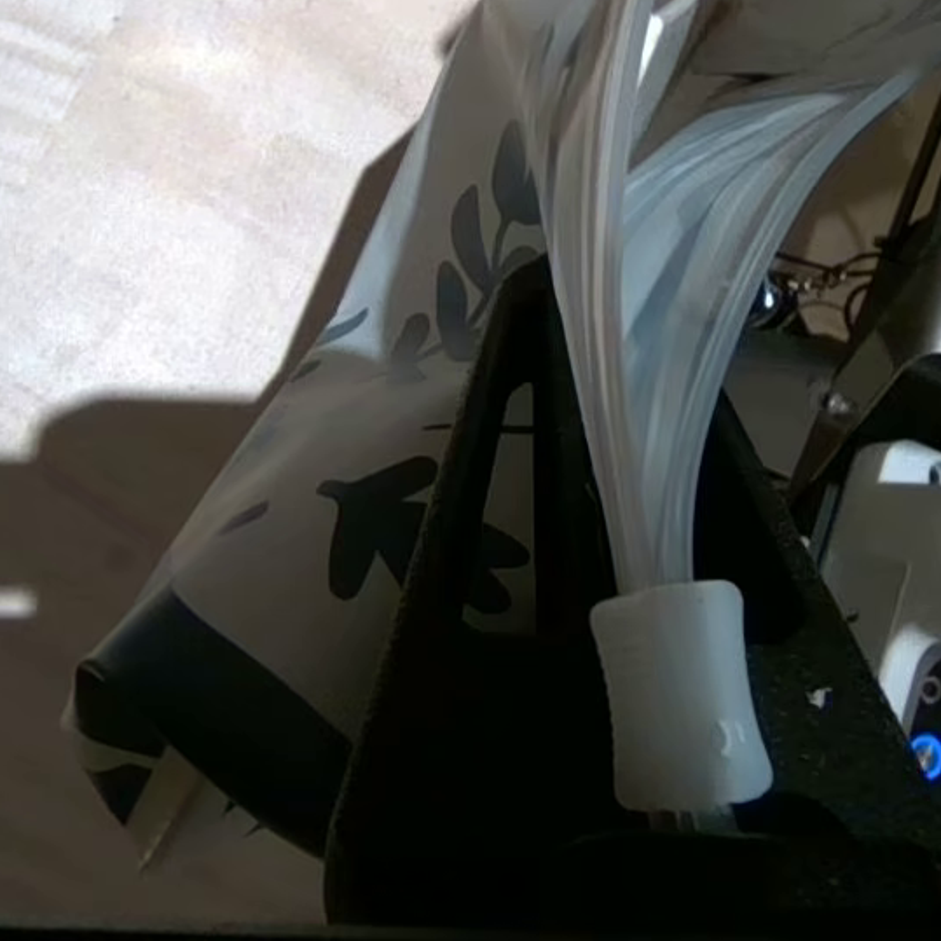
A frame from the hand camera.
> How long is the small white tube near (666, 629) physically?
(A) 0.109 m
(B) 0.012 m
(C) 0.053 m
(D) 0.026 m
B
